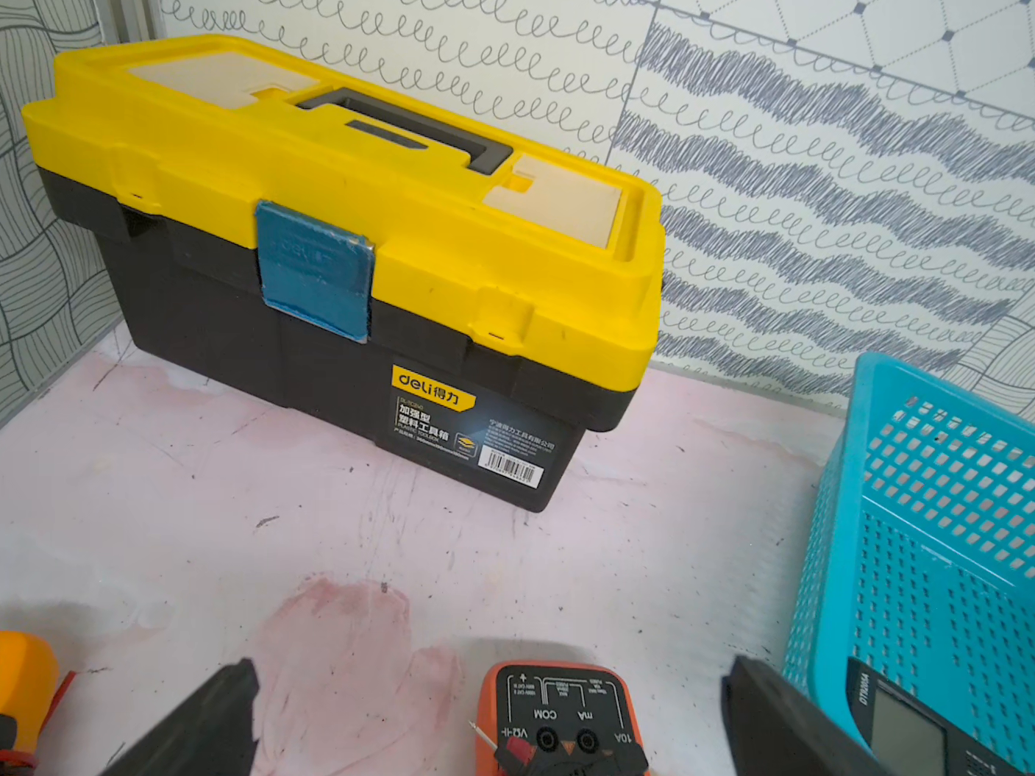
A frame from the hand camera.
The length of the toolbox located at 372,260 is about 0.346 m.
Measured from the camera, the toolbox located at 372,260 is 0.246 m away.
